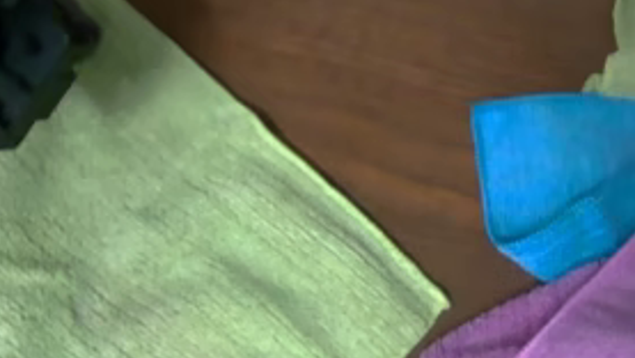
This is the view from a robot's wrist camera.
**Question:** What's the distance to the surface at <416, 278> from the camera position?
**Answer:** About 38.8 centimetres from the camera.

**Question:** how about the surface at <237, 349>, is it farther than 90 centimetres from the camera
**Answer:** no

**Question:** What's the depth to the surface at <72, 125>?
**Answer:** About 41.5 centimetres.

**Question:** The surface at <594, 251> — depth?
**Answer:** 37.8 centimetres, roughly.

